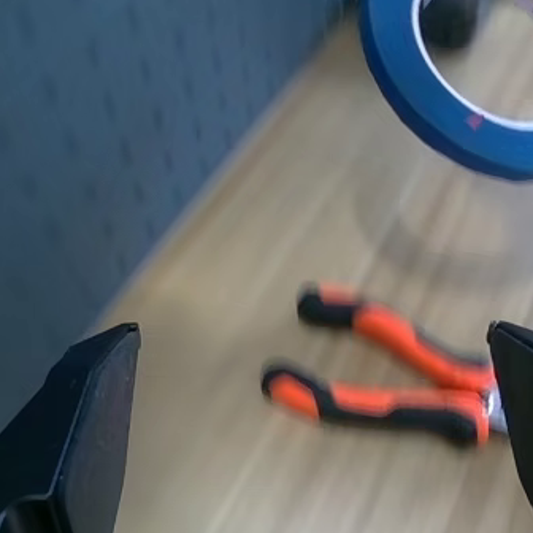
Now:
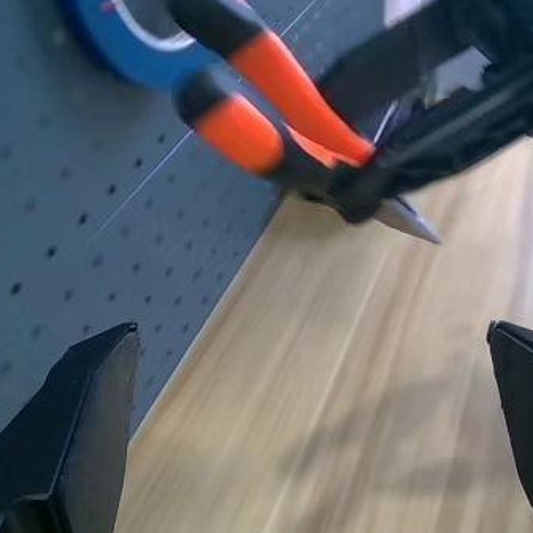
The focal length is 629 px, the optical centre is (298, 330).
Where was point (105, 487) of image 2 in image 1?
on the gripper
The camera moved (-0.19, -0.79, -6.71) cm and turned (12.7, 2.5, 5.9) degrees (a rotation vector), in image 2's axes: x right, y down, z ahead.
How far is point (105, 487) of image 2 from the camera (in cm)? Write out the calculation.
In image 1: it moves with the camera, so can't triangulate
Depth by eye ≈ 10.1 cm
